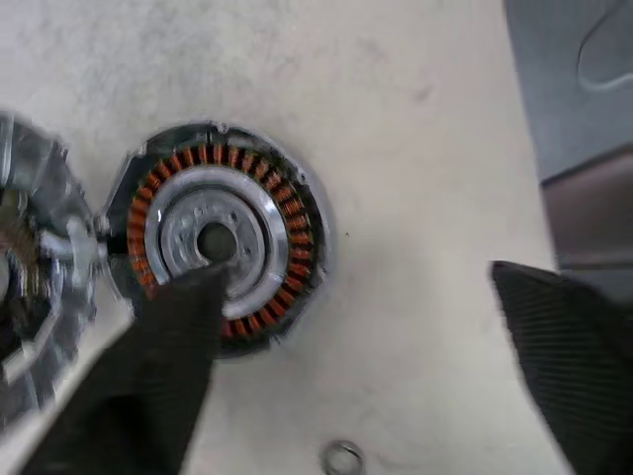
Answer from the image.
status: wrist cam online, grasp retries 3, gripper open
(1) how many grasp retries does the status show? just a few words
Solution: 3 retries
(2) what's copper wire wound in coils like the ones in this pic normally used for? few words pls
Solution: making a magnetic field from current
(3) what is distance between the surface at x=417, y=434 and the housing seen at x=219, y=238
Report lengths in metres. No need to be exact.
Solution: They're about 0.12 m apart.
(4) Is the housing seen at x=219, y=238 less than 0.4 m from the camera? Reply YES or NO.
Solution: YES
(5) For this image, determine the depth of the surface at x=336, y=106. Report lengths in metres. No need to be exact.
Solution: 0.15 m, roughly.
(6) Measure how far the surface at x=294, y=68 and the surface at x=181, y=237 are from each other. Report lengths in metres. No need to be exact.
Solution: I'd say 0.08 m.
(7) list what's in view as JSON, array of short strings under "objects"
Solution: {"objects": ["round part with copper windings", "grey metal part at left edge", "small metal ring", "pale work surface", "dark gripper fingers", "white cable"]}
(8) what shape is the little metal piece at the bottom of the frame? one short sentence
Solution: It's a small round ring with an open centre.
